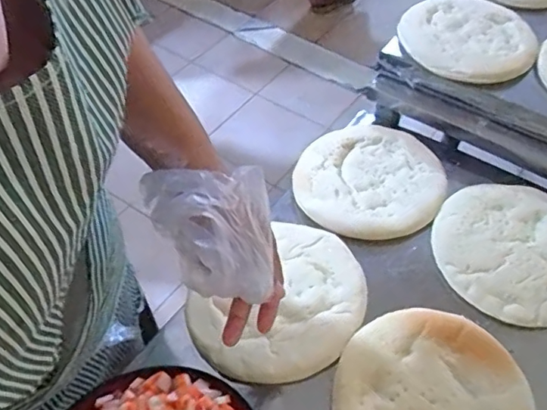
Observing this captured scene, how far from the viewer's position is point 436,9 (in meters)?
0.80

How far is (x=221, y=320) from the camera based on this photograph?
0.60 meters

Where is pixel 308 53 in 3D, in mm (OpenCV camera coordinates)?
(137, -592, 2098)

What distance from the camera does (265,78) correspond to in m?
1.99

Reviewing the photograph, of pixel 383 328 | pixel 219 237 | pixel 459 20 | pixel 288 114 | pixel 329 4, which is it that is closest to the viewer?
pixel 219 237

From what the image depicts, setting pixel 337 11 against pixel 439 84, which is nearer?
pixel 439 84

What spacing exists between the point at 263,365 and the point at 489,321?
10.06 inches

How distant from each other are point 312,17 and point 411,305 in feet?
6.40

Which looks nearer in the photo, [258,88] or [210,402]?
[210,402]

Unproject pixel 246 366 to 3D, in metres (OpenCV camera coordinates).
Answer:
(-0.028, 0.167, 0.559)

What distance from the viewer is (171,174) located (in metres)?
0.40

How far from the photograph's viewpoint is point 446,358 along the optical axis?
0.55 m

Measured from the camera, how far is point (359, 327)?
58.1 centimetres

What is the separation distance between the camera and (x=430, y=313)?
58.1 centimetres

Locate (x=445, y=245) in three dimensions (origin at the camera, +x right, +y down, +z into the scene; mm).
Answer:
(208, 49, 636)

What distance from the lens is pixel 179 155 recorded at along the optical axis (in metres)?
0.42

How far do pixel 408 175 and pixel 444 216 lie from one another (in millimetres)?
81

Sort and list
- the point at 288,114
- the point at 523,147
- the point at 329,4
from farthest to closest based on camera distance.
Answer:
the point at 329,4 → the point at 288,114 → the point at 523,147

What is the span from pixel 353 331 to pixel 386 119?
377 millimetres

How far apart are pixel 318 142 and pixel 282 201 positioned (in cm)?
10.9

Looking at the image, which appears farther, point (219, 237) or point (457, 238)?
point (457, 238)

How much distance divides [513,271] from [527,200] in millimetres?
119

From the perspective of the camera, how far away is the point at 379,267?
624 millimetres
